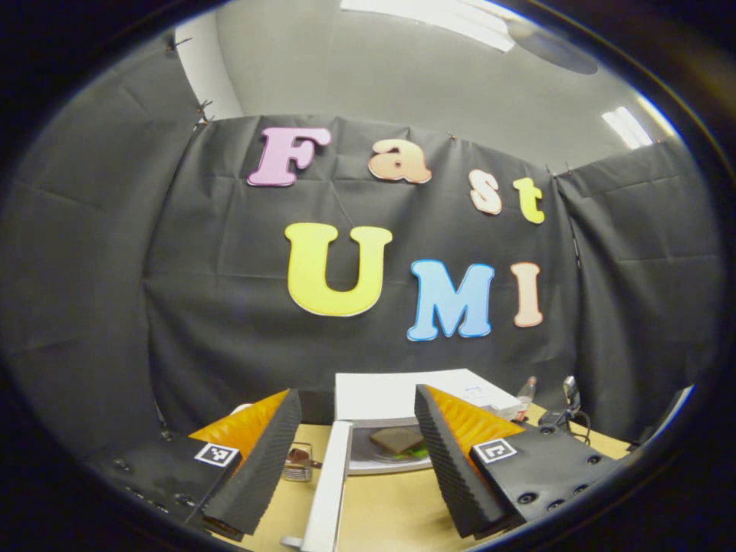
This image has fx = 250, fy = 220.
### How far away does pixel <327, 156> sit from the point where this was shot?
0.846 m

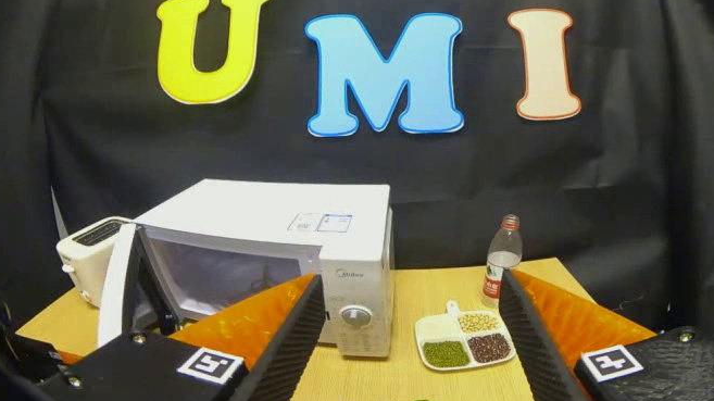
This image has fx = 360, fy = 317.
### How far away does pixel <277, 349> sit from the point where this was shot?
0.101 m

